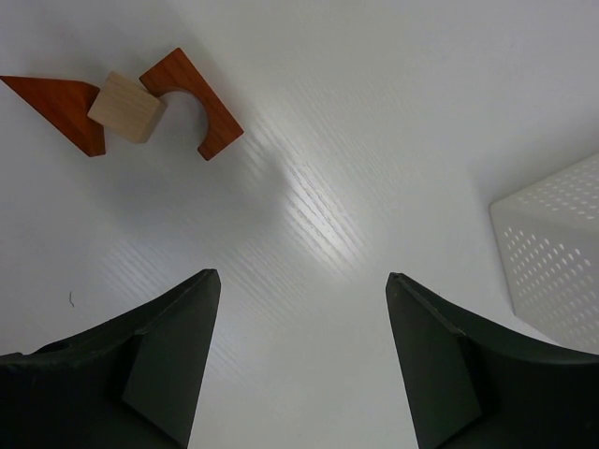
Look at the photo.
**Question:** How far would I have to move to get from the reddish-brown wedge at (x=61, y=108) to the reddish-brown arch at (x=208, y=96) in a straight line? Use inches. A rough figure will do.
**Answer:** Somewhere around 3 inches.

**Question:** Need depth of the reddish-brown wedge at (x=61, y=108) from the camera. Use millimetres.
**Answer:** It's 202 millimetres away.

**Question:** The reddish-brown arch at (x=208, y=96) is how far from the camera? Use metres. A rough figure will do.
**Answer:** Somewhere near 0.22 metres.

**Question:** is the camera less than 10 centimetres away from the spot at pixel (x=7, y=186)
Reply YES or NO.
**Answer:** NO

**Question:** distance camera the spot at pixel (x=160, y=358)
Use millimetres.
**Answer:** It's roughly 93 millimetres from the lens.

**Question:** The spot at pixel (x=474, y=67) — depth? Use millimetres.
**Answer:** I'd estimate 272 millimetres.

